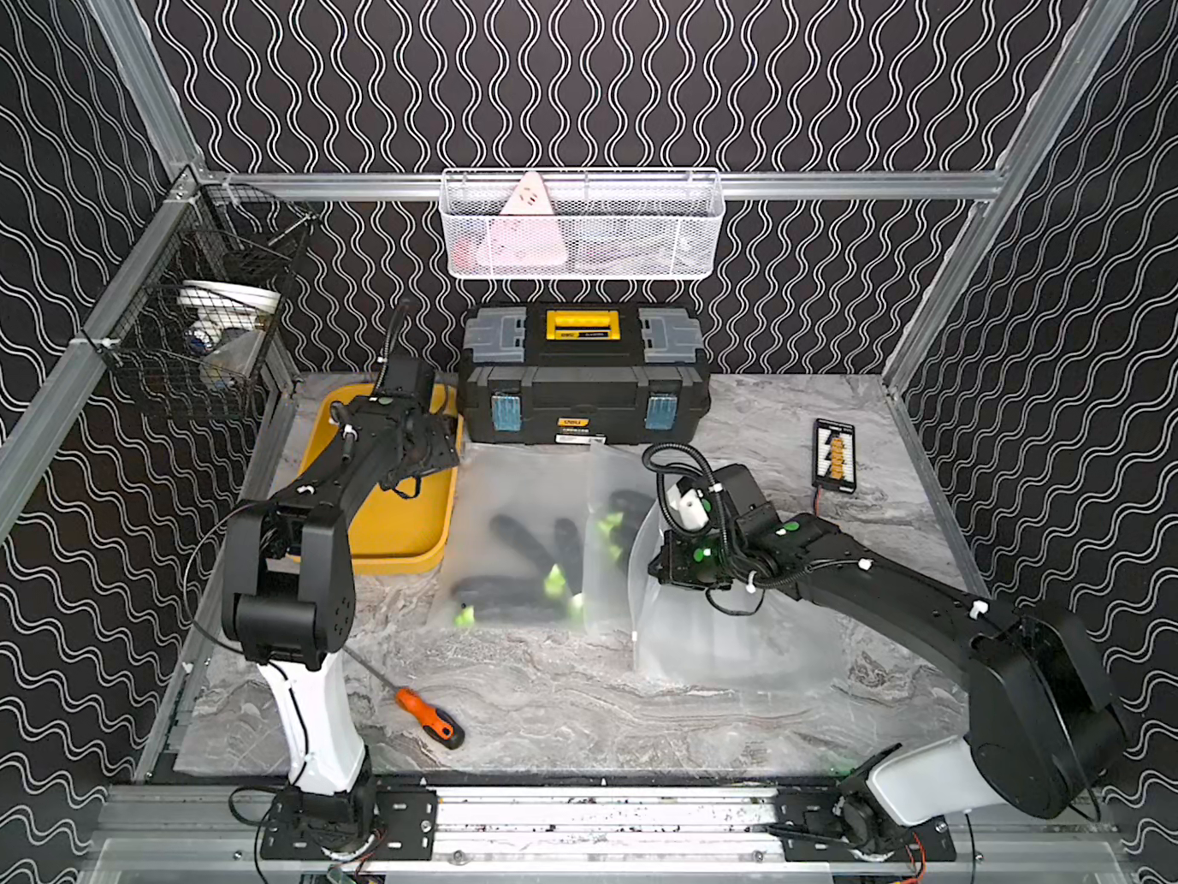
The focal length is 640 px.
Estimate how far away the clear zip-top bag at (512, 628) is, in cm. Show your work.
Edge pixels: (440, 624), (583, 632)
Physical span ≈ 20.3 cm
Span in pixels = sqrt((583 - 440)^2 + (632 - 624)^2) = 143 px
Distance from the camera = focal length * physical span / span in pixels = 640 * 20.3 / 143 = 90.9 cm
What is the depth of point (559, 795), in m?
0.790
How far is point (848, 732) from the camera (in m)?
0.829
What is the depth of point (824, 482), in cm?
106.7
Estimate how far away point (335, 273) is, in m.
1.099
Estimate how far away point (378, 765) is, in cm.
80.8
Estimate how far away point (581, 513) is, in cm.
100.8
